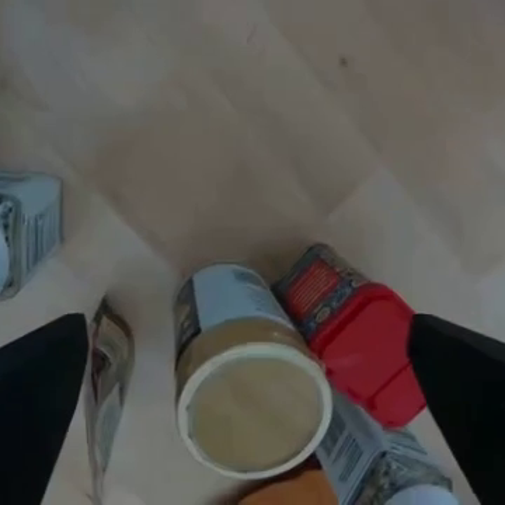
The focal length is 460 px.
### In terms of the image's left and right, which way does the tan cylinder at (253, 386) go to reach the brown packet at (110, 369)?
left

### Does the gripper undershoot the tan cylinder at (253, 386) with its fingertips when it advances 0.1 m in its pointing direction?
Nope

### Gripper should close in on the brown packet at (110, 369). Down or up in the image?
down

### To steer the gripper toward the tan cylinder at (253, 386), which vertical direction in the image is correct?
down

